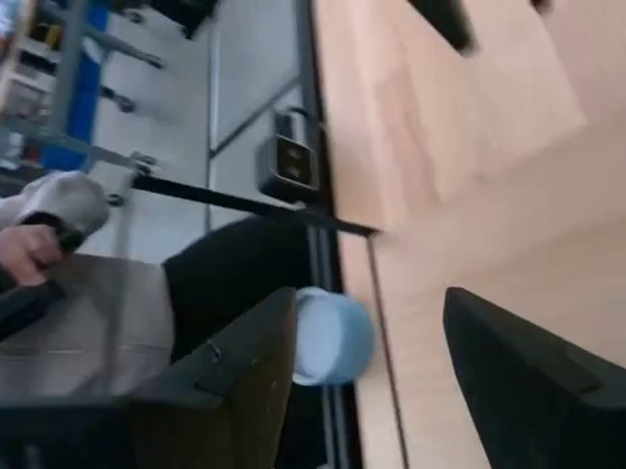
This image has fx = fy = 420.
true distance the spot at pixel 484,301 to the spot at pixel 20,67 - 145.7 in
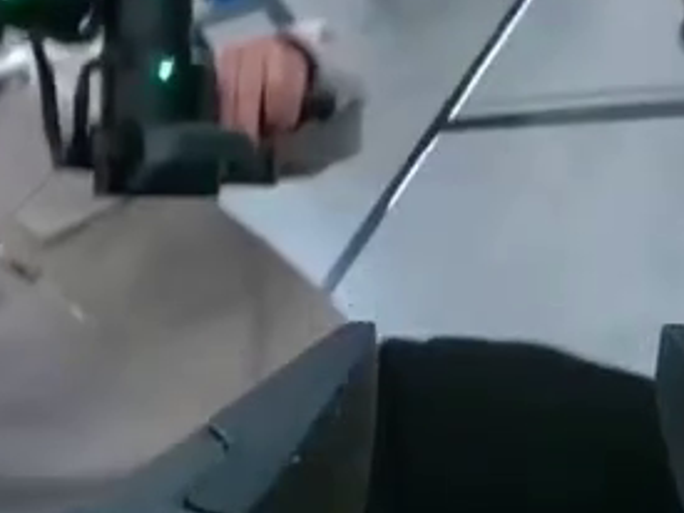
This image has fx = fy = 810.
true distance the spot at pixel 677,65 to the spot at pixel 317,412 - 87.3 in
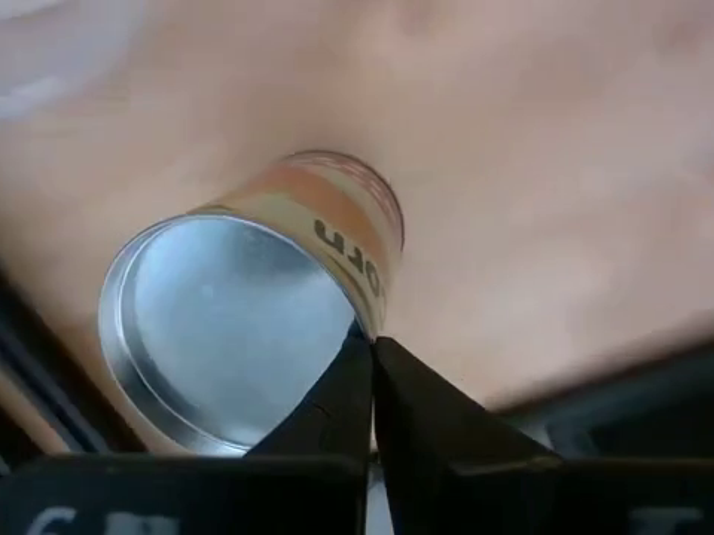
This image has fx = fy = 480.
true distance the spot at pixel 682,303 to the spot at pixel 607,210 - 2.9 in
